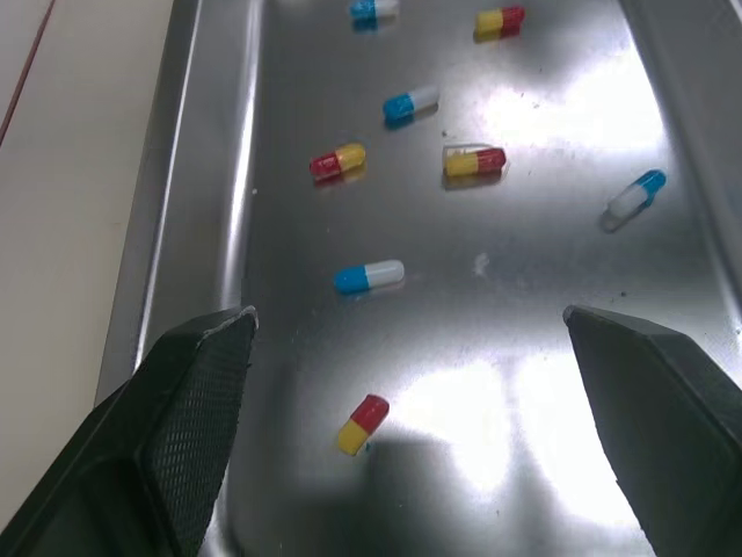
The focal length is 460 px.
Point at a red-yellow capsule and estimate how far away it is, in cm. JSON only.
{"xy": [361, 425], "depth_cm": 12.8}
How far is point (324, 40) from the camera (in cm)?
19.3
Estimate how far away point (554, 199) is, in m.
0.152
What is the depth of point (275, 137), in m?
0.174
